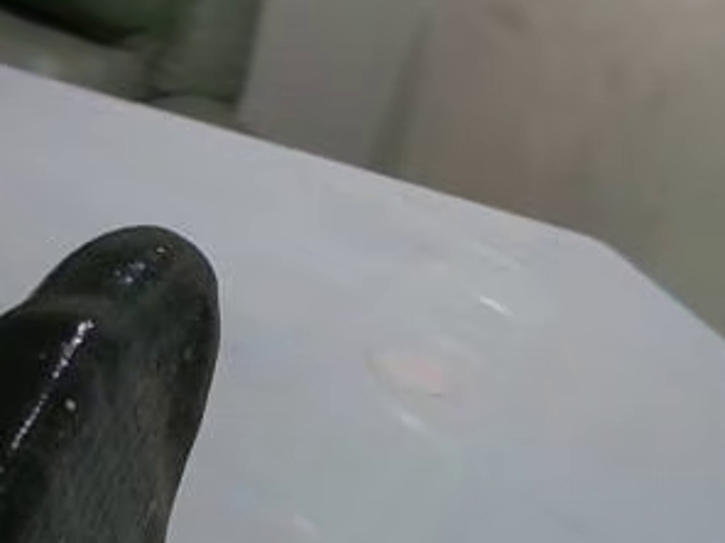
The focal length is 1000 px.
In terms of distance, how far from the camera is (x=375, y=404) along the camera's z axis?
17.14 inches

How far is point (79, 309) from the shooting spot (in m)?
0.081

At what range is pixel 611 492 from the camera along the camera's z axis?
436 millimetres

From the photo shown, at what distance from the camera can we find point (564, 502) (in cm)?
41.3

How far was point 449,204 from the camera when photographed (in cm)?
84.2

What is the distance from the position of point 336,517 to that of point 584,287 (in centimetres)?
46.7

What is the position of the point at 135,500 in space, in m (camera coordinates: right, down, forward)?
(-0.018, 0.018, 0.084)

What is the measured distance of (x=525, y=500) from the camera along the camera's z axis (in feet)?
1.320

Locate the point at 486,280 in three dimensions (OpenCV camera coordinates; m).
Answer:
(0.086, 0.006, 0.686)

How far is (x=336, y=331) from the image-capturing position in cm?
49.8

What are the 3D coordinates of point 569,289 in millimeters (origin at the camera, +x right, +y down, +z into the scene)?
(156, 14, 743)

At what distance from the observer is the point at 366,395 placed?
44.2cm

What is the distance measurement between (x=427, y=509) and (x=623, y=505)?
4.31 inches

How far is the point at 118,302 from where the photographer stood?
84 mm
